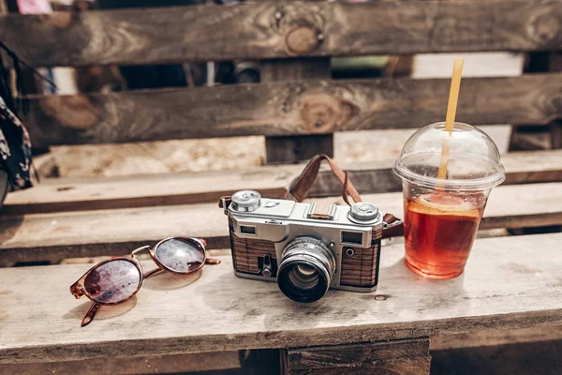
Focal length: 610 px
Quick one: depth of the vintage film camera? No need to be exact.
~519 mm

The domed plastic lid @ (461, 158) to the vintage film camera @ (304, 245), how far? No need to be exact.
~183 mm

For this image, is the round sunglasses less than 700 mm away from the camera? True or false?
true

What's the straight distance from the iced tea drink @ (446, 196) over to the yellow drinking straw @ (451, 114)? No need to be exact.
~73 mm

please estimate depth for the iced tea drink @ (446, 196)
No need to be exact.
~551 mm

